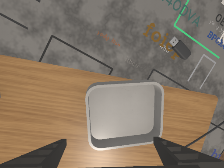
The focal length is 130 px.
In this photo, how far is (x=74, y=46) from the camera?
204mm

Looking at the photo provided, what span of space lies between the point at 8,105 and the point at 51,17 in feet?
0.51

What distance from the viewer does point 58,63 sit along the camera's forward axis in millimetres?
205

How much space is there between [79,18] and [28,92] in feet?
0.47

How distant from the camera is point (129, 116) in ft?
0.78

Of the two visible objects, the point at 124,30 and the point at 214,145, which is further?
the point at 214,145

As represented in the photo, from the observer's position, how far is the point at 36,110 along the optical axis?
0.21 metres

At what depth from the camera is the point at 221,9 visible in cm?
23.1

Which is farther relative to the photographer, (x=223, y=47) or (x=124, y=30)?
(x=223, y=47)

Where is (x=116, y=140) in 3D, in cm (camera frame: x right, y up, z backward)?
(0.8, -10.3, -23.1)

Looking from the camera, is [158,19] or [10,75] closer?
[10,75]

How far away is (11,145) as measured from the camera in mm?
216

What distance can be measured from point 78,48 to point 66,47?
19 millimetres

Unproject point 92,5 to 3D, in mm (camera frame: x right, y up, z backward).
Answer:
(-30, 123, -198)

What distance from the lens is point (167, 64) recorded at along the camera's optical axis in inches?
9.21

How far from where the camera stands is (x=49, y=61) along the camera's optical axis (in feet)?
0.66

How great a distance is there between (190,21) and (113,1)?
14.1 cm

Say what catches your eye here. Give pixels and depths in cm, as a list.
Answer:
- tray (123, 113): 23.4 cm
- plug (179, 48): 22.2 cm
